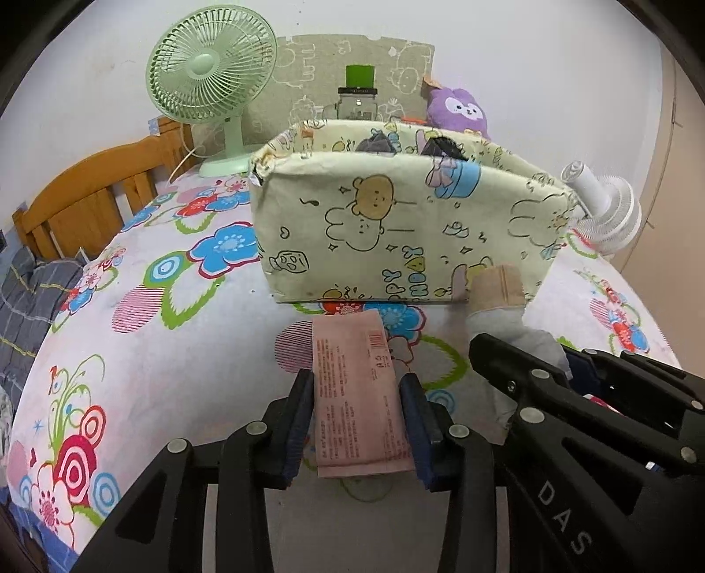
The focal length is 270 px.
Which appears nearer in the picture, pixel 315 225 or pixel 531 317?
pixel 315 225

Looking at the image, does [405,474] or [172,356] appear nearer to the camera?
[405,474]

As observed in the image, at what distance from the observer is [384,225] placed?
0.435 ft

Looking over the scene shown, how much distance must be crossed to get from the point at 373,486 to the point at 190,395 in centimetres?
10.9

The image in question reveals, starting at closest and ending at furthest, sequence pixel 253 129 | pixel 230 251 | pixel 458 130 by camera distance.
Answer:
pixel 230 251, pixel 458 130, pixel 253 129

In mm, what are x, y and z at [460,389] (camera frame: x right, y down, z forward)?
(59, 45, 139)

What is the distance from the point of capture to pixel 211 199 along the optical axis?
318 mm

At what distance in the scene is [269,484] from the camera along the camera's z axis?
63 mm

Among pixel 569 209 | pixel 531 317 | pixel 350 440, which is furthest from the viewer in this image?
pixel 531 317

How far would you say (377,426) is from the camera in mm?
104

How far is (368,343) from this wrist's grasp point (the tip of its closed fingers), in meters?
0.019

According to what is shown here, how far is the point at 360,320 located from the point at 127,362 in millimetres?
164

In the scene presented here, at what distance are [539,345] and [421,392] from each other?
0.059 metres

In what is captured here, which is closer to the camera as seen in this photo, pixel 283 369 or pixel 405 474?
pixel 405 474

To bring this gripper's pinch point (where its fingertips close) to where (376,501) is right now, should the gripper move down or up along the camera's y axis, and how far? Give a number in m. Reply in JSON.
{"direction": "down", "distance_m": 0.051}

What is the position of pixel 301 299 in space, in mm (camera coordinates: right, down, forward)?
(-35, -6, 175)

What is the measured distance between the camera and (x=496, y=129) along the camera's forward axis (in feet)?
1.727

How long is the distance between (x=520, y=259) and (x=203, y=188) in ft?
1.428

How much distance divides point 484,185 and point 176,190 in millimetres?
477

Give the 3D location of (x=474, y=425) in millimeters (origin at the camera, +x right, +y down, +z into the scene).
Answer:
(63, 61, 123)

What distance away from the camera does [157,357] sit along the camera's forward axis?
0.143m

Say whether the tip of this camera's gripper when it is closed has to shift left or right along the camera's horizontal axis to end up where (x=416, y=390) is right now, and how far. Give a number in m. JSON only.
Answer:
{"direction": "right", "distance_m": 0.025}

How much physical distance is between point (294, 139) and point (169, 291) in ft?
0.528

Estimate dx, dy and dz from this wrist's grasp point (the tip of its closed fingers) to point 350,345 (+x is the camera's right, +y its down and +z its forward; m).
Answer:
(-0.002, -0.016, 0.004)

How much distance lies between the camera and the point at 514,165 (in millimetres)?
176

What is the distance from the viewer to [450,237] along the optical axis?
14.0 centimetres

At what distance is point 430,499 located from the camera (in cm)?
9.7
